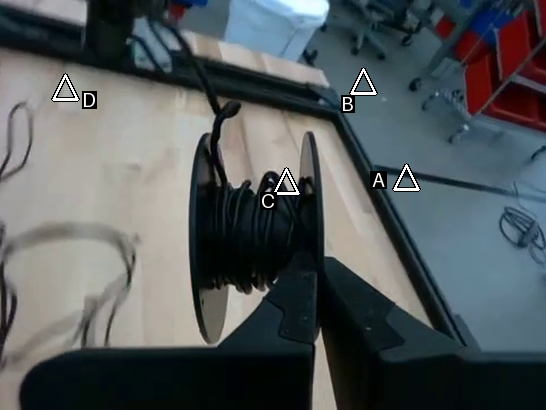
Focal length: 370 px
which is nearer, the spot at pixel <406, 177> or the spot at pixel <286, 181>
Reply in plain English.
The spot at pixel <286, 181>, by the look of it.
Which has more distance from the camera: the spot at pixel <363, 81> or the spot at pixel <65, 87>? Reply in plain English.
The spot at pixel <363, 81>, by depth.
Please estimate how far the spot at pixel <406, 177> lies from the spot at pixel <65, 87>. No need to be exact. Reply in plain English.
That's roughly 79in.
